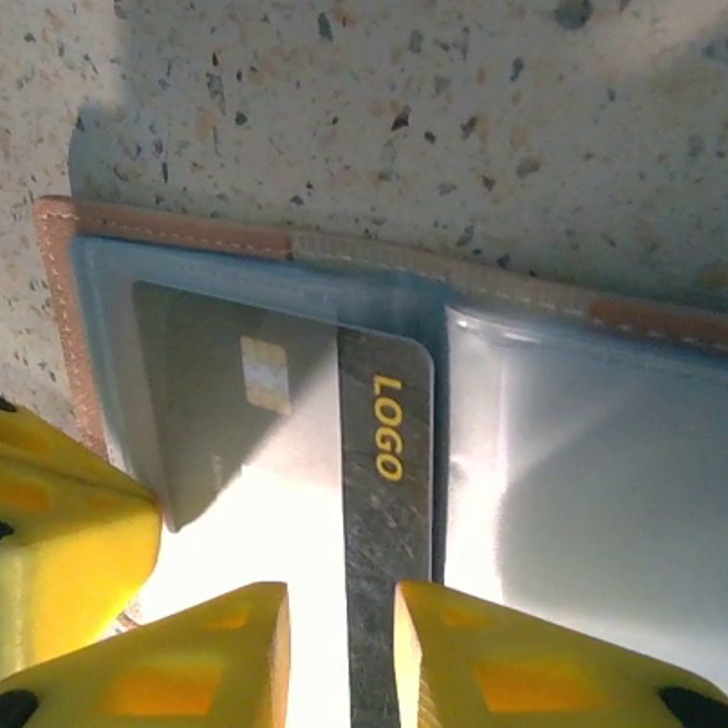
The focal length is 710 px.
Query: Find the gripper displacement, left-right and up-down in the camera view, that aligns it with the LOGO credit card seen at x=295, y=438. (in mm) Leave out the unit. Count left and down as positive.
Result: (7, -12)
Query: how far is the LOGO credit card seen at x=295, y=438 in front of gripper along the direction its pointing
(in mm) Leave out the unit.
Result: 24
